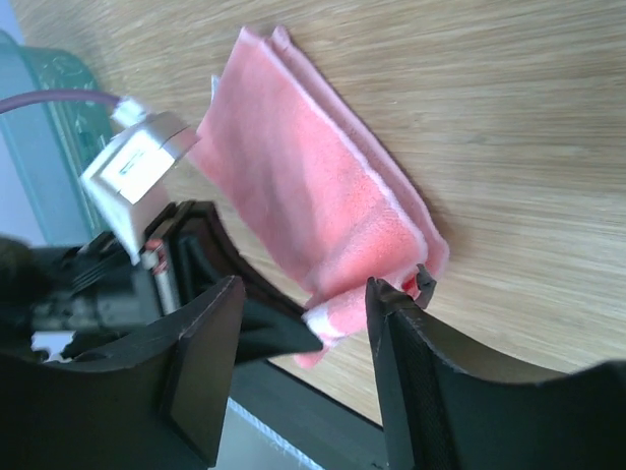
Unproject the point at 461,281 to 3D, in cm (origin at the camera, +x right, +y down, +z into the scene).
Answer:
(8.8, 2.7, 23.5)

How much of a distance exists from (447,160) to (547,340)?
11.1cm

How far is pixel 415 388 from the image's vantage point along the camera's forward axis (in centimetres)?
8.4

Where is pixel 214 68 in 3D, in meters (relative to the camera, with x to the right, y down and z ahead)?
(-0.079, -0.134, 0.317)

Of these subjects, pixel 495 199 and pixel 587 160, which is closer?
pixel 587 160

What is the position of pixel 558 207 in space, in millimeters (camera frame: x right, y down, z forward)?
(115, -13, 185)

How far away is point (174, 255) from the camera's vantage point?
8.53 inches

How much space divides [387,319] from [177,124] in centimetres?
15.8

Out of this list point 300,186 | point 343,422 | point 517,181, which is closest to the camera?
point 517,181

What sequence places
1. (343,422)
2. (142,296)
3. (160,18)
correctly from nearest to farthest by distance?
(142,296) < (160,18) < (343,422)

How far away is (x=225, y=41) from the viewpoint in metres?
0.297

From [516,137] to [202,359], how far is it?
170 millimetres

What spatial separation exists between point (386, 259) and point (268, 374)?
26.8 cm

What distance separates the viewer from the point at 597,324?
0.632 feet

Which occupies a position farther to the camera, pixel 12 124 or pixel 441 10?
pixel 12 124

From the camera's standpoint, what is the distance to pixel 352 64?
0.232 metres

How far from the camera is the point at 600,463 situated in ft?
0.120

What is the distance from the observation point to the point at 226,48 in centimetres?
30.0

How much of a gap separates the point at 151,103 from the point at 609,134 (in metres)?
0.389

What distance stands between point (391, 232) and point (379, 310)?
11.2 cm

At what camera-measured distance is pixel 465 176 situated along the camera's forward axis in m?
0.210

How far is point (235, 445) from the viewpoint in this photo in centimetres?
60.9

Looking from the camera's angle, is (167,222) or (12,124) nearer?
(167,222)
